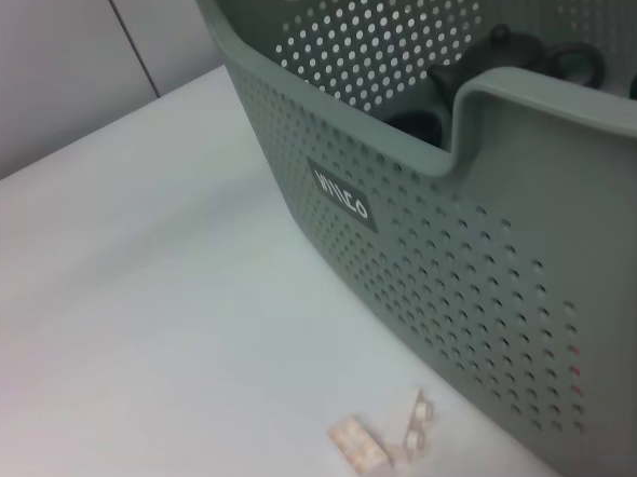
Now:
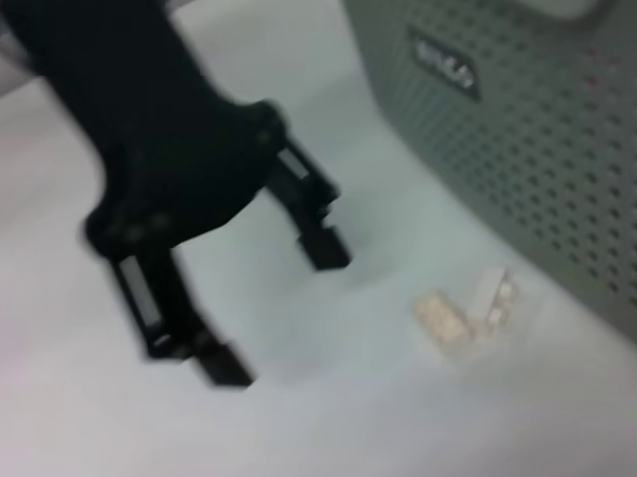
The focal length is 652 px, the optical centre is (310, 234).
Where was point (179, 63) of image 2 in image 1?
moved
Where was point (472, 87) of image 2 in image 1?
[368, 218]
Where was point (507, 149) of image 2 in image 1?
[406, 276]
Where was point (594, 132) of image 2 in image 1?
[475, 268]
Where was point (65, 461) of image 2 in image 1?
out of view
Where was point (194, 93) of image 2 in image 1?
moved
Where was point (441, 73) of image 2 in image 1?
[340, 202]
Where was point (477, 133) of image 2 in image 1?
[379, 258]
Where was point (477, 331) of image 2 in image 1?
[396, 456]
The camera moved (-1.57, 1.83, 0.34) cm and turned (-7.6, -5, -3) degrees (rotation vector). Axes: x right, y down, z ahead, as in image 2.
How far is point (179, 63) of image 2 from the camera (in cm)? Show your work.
In image 1: it moved, so can't triangulate
Estimated depth ≈ 21.1 cm
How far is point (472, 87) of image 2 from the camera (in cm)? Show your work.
In image 1: (368, 218)
Lens distortion: small
Corrected for the turn = (368, 218) rotated by (7.6, 5, 3) degrees = (430, 135)
Parallax in y = 135 - 87 = 48 px
Pixels from centre = 135 - 234 = -99 px
Depth = (focal length * move down - pixels from centre * move ahead) / parallax = (652 * 1.83 - (-99) * 0.34) / 48 = (1193.16 - (-33.66)) / 48 = 1226.82 / 48 = 25.6 cm
